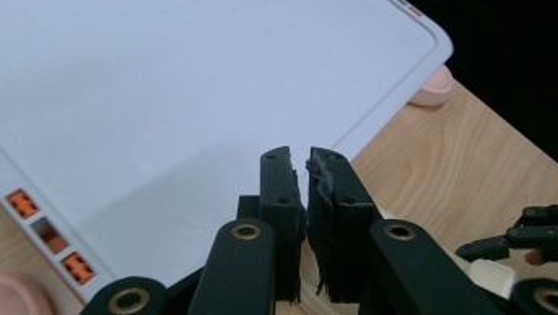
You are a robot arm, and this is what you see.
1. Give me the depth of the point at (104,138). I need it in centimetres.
I'd say 12.3 cm.
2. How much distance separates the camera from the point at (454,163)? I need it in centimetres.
About 42.9 cm from the camera.
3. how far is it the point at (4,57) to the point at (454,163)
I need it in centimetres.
43.6 cm
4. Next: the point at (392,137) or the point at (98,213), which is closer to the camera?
It looks like the point at (98,213) is nearer.
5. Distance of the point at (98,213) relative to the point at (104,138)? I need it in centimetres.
It comes to 2.9 cm.
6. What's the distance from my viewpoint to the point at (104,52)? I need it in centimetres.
14.3 cm from the camera.
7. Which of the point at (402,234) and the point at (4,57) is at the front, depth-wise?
Pretty sure it's the point at (402,234).
